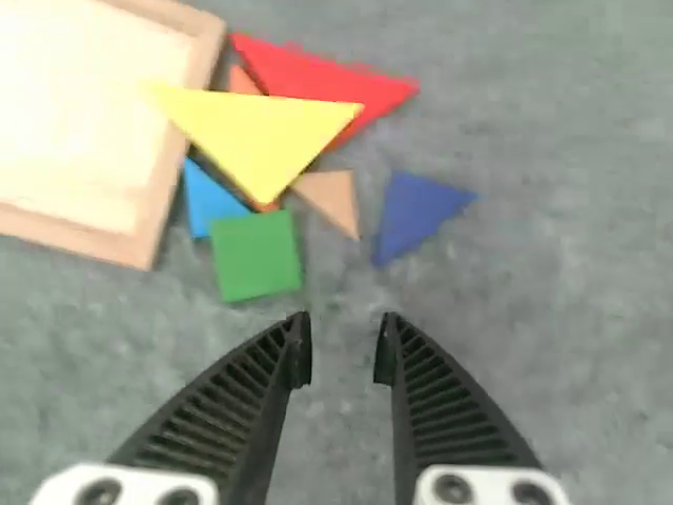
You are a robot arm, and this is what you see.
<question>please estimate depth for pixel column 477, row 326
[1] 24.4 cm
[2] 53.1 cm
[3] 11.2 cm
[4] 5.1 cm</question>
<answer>1</answer>
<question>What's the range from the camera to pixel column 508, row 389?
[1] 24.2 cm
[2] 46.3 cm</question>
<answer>1</answer>
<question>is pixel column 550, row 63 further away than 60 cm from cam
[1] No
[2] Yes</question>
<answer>1</answer>
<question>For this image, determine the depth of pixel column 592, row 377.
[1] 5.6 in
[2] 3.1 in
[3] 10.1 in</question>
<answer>3</answer>
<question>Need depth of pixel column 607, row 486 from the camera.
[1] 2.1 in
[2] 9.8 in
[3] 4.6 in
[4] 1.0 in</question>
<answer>2</answer>
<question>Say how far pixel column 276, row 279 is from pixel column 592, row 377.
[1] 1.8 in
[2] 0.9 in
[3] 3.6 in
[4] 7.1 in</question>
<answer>4</answer>
